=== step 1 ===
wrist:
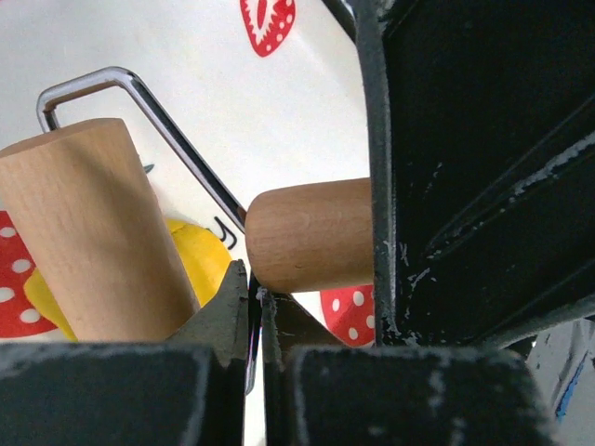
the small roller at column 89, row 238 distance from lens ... 10.6 cm
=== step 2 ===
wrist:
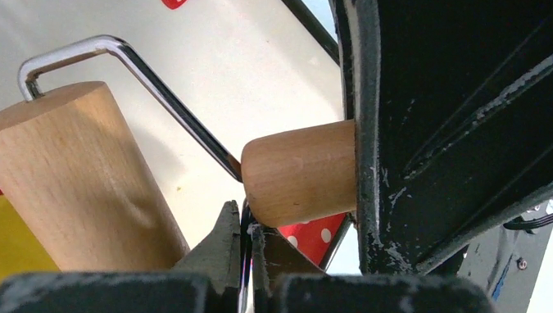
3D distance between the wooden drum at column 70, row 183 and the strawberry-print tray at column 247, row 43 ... 12.4 cm
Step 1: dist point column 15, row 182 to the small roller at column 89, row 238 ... 2.3 cm
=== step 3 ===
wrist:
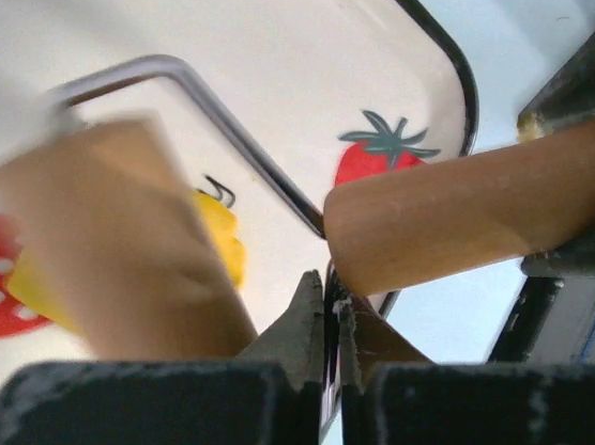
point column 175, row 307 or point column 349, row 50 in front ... point column 175, row 307
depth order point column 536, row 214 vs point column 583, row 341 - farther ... point column 583, row 341
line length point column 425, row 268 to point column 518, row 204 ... 2.5 cm
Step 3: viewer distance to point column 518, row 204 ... 9.4 cm
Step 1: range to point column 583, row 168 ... 6.6 cm
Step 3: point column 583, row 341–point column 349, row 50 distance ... 28.2 cm
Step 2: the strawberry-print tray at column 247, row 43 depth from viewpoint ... 18.7 cm
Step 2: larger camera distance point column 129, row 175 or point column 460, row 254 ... point column 460, row 254
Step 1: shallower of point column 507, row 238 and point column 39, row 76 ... point column 507, row 238
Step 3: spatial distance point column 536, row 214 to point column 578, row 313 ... 28.7 cm
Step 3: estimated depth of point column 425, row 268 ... 10.4 cm
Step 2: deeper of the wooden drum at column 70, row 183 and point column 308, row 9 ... point column 308, row 9
